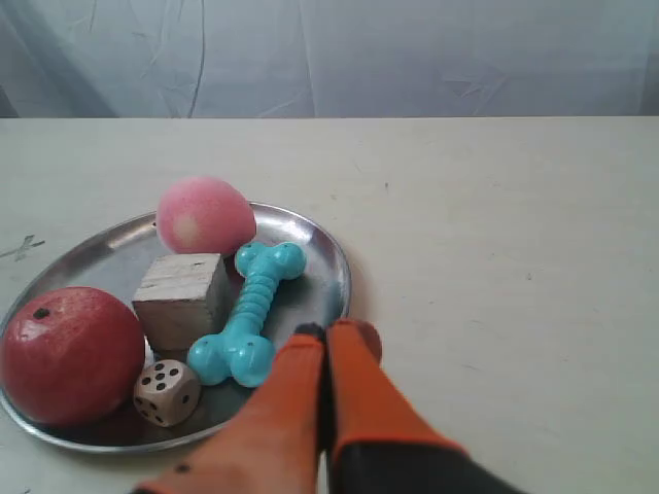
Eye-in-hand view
Query: Need to know: does aligning with the bone at <249, 310> require a leftward move of the jaws? Write 1 for yes and 0 for no.
Result: 1
Query: Estimate how much forward motion is left before the fingertips come level with the bone at <249, 310>.
Result: approx. 20.8 cm
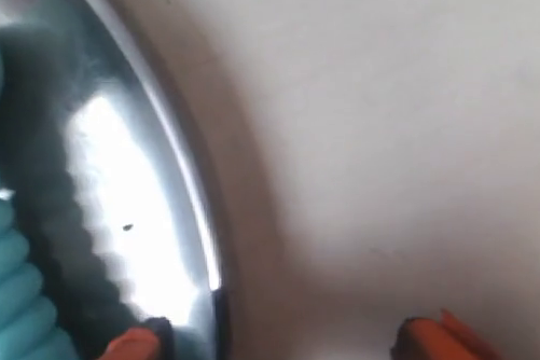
Query: Need to know: does aligning with the bone at <2, 258> require a leftward move of the jaws? Write 1 for yes and 0 for no.
Result: 1
Query: Estimate how much forward motion is left before the fingertips come level with the bone at <2, 258>.
Result: approx. 2.7 cm
